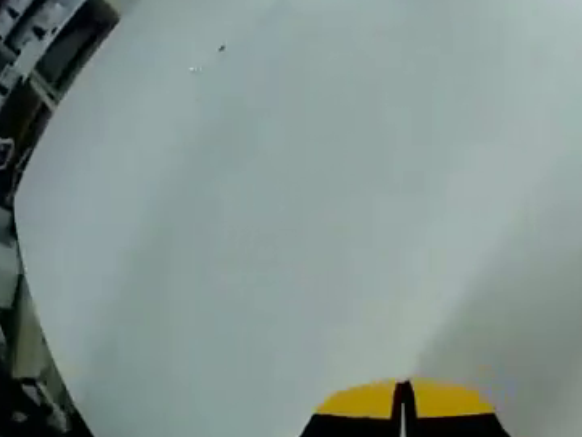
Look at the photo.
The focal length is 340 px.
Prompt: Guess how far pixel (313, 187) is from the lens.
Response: Close to 0.268m.

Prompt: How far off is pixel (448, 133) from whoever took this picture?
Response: 0.233m, roughly.

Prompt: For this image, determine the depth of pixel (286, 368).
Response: It's 0.232m away.

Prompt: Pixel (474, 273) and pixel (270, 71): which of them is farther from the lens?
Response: pixel (270, 71)

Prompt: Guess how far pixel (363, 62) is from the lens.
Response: It's about 0.294m away.

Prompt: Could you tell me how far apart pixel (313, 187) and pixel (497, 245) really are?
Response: Best guess: 0.144m.

